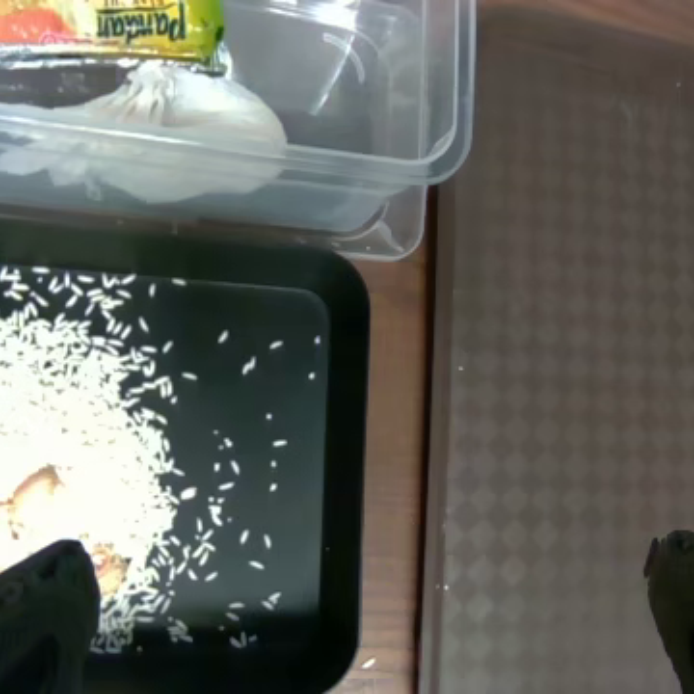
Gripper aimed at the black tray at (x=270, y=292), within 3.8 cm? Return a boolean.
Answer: False
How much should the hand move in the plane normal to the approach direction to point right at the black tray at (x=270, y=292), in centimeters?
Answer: Left by 5 cm, down by 4 cm
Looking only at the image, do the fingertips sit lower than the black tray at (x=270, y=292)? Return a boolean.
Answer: True
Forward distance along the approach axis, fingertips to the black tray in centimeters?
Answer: About 21 cm
